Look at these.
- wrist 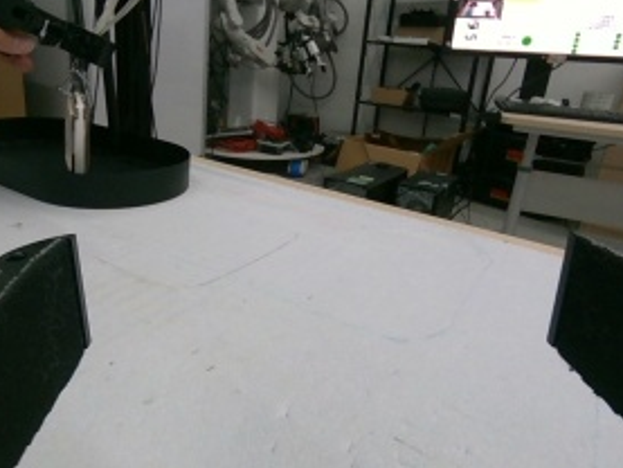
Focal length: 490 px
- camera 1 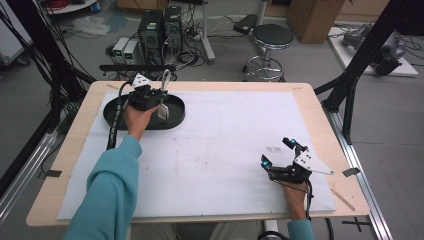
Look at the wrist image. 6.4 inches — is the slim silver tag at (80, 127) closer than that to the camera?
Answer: No
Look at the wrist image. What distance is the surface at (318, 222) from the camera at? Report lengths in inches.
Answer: 16.3 inches
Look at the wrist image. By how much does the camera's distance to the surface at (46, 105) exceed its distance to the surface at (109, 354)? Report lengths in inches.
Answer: 76.1 inches
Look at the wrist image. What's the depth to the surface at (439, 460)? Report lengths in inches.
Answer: 7.3 inches
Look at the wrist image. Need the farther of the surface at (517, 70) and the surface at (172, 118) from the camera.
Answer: The surface at (517, 70)
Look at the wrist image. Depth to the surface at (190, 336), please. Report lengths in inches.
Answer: 9.4 inches
